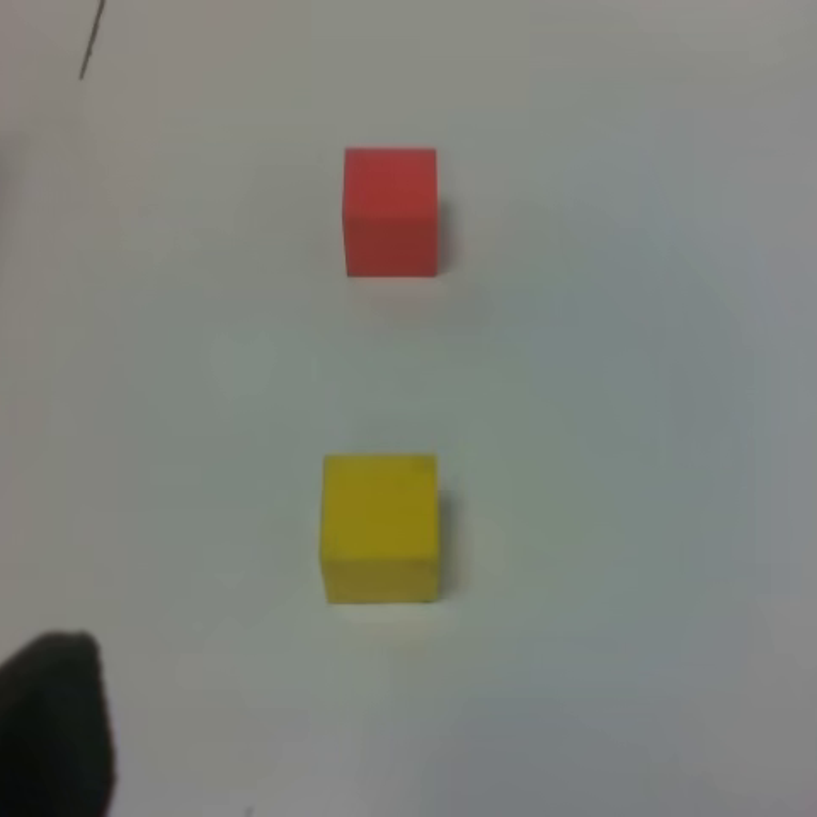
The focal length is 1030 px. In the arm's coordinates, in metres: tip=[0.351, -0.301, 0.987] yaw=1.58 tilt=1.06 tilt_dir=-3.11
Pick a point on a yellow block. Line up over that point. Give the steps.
Yellow block: at (382, 526)
Going straight down, the gripper lands: below the image
Offset right in the image ≈ -0.017 m
Offset up in the image ≈ 0.133 m
Image right, in the arm's axes = (cos(yaw), sin(yaw)) = (cos(1.58), sin(1.58)) = (-0.009, 1.000)
Image up, in the arm's axes = (-sin(yaw), cos(yaw)) = (-1.000, -0.009)
Move = offset right · image right + offset up · image up = -0.017 · (-0.009, 1.000) + 0.133 · (-1.000, -0.009) = (-0.133, -0.018) m
Target = tip + move = (0.351, -0.301) + (-0.133, -0.018) = (0.218, -0.319) m
Length of the move = √((-0.133)² + (-0.018)²) = 0.134 m
Lined up already (within 0.02 m)? 0.134 ≥ 0.02, so no
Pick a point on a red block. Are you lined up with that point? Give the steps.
Red block: at (390, 208)
Going straight down, the gripper lands: below the image
Offset right in the image ≈ -0.013 m
Offset up in the image ≈ 0.280 m
Image right, in the arm's axes = (cos(yaw), sin(yaw)) = (cos(1.58), sin(1.58)) = (-0.009, 1.000)
Image up, in the arm's axes = (-sin(yaw), cos(yaw)) = (-1.000, -0.009)
Move = offset right · image right + offset up · image up = -0.013 · (-0.009, 1.000) + 0.280 · (-1.000, -0.009) = (-0.280, -0.016) m
Target = tip + move = (0.351, -0.301) + (-0.280, -0.016) = (0.071, -0.317) m
Length of the move = √((-0.280)² + (-0.016)²) = 0.280 m
Lined up (within 0.02 m)? 0.280 ≥ 0.02, so no
